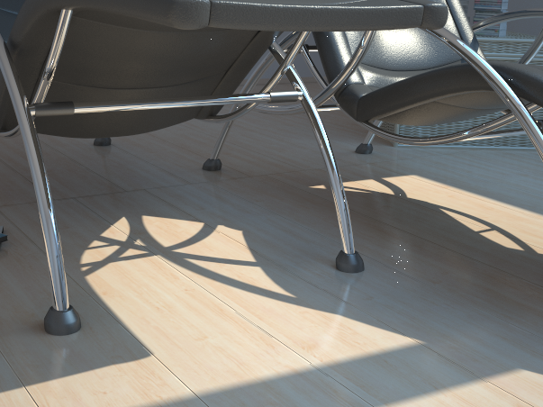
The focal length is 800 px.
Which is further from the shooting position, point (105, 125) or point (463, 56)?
point (105, 125)

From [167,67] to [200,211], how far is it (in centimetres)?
61

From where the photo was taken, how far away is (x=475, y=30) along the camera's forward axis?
287 cm

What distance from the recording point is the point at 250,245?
2236 millimetres

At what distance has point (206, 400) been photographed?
1.42 m

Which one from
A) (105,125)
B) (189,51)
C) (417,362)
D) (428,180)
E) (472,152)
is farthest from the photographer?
(472,152)

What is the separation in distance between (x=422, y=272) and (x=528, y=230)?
1.85 feet

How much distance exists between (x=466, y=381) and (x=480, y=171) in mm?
1838

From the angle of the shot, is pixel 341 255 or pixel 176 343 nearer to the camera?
pixel 176 343

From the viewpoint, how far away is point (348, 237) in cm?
207

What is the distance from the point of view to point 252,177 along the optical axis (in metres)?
2.99

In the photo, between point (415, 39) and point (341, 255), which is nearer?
point (341, 255)

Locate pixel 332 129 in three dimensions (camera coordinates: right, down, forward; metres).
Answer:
(0.31, -0.38, 4.04)

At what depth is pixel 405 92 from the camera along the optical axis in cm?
217

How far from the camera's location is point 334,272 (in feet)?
6.74

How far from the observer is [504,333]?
5.68 feet

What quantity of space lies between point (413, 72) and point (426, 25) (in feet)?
3.60

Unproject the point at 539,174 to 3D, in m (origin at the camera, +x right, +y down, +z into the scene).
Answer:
(1.09, -0.12, 3.22)

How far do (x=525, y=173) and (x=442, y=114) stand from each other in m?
1.02

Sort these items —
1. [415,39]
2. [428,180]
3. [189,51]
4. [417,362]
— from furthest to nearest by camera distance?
1. [428,180]
2. [415,39]
3. [189,51]
4. [417,362]

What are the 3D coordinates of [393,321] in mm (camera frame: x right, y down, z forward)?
(270, 260, 1771)

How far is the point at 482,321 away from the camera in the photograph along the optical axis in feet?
5.86

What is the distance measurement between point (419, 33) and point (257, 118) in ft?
5.40
